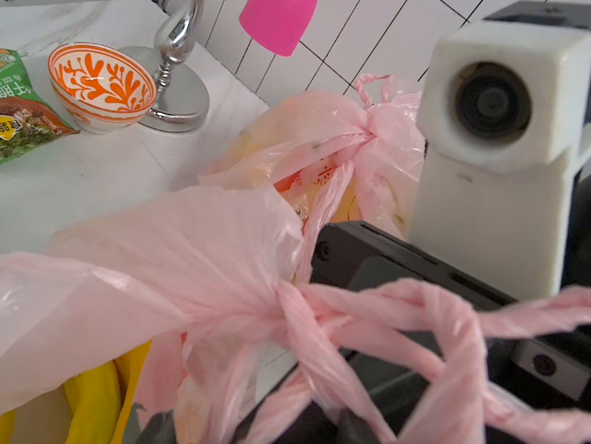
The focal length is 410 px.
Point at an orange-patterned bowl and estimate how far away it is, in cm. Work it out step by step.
Position in the image: (108, 91)
Edges: (71, 44), (132, 122)
Span in pixels = sqrt((132 - 71)^2 + (122 - 44)^2) = 99 px
Real span: about 11.5 cm
Distance from the camera = focal length * real span / span in pixels = 410 * 11.5 / 99 = 47.6 cm
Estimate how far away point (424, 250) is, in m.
0.145
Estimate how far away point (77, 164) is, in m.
0.431
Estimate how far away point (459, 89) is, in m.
0.106
